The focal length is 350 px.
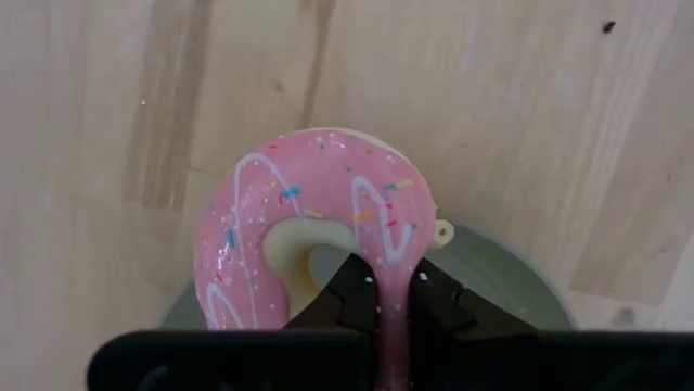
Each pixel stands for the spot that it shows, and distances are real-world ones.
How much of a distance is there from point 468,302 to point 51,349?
0.660ft

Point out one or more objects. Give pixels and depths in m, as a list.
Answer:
- grey plate [510,285]: 0.168 m

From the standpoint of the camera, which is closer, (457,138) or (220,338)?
(220,338)

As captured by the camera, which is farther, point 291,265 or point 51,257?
point 51,257

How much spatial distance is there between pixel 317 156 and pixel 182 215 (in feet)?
0.302

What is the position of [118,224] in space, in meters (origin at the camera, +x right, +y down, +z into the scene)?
(-0.103, 0.012, 0.156)

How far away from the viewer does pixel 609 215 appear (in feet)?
0.535

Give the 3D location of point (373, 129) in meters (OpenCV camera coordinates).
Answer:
(0.011, -0.029, 0.151)

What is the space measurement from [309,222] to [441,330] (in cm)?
4.7

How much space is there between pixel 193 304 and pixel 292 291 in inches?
3.10

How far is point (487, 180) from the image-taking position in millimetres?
157

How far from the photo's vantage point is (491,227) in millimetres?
162

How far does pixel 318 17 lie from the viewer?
0.141 m

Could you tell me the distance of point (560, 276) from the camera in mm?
169

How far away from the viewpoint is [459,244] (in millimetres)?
161

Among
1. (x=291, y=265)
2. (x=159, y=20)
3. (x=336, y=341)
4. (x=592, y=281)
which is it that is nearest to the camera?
(x=336, y=341)

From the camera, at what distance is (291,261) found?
0.109 metres

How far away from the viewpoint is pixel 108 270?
0.527ft
